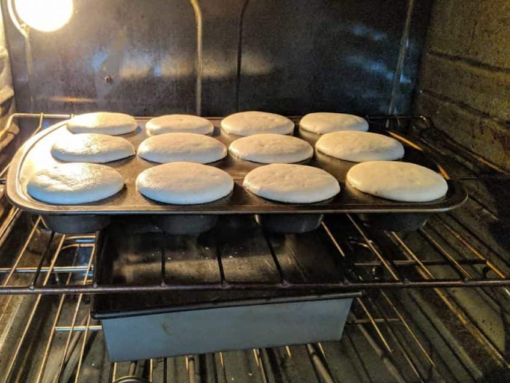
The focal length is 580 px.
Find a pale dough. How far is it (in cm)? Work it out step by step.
Location: (397, 180)
Opposite edges: (348, 174), (447, 188)
Span in pixels = sqrt((447 - 348)^2 + (188 - 174)^2) = 100 px
Real span ≈ 8.3 cm
Depth = focal length * real span / span in pixels = 580 * 8.3 / 100 = 48.1 cm
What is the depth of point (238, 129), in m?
0.616
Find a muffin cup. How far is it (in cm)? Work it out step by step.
Location: (76, 223)
Opposite edges: (44, 222), (109, 223)
Span in pixels = sqrt((109 - 44)^2 + (223 - 222)^2) = 65 px
Real span ≈ 5.1 cm
Depth = focal length * real span / span in pixels = 580 * 5.1 / 65 = 45.5 cm
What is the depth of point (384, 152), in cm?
55.9
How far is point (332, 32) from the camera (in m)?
0.655
